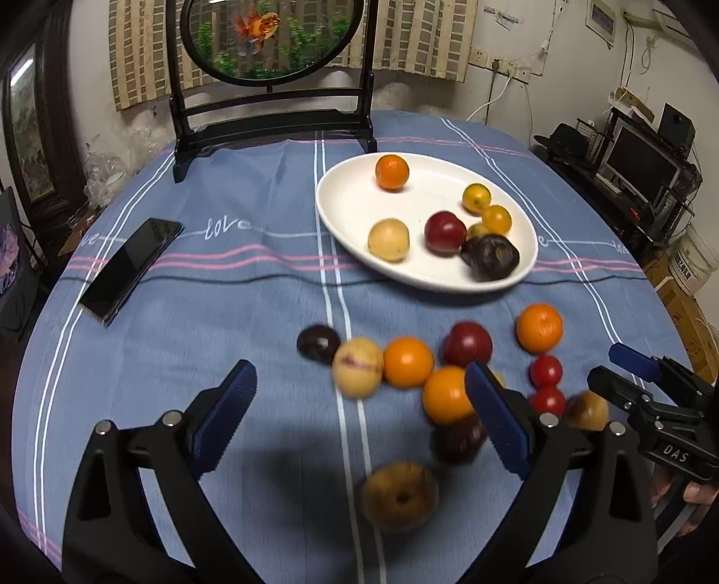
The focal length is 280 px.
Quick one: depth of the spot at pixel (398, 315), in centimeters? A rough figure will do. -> 23 centimeters
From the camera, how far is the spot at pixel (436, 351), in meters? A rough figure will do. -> 0.21 meters
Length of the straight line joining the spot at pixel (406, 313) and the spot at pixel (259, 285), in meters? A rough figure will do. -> 0.13 meters
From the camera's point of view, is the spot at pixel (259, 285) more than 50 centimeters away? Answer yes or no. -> no
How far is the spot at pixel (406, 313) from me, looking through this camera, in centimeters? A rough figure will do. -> 23 centimeters
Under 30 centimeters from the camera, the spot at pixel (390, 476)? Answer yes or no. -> yes
